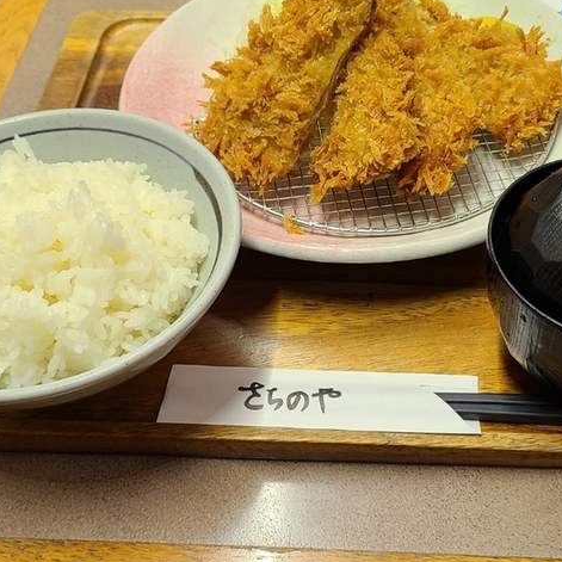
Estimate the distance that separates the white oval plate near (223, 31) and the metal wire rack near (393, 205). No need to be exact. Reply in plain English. Close to 0.16 m.
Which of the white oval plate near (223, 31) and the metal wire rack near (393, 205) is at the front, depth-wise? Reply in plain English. The metal wire rack is nearer the lens.
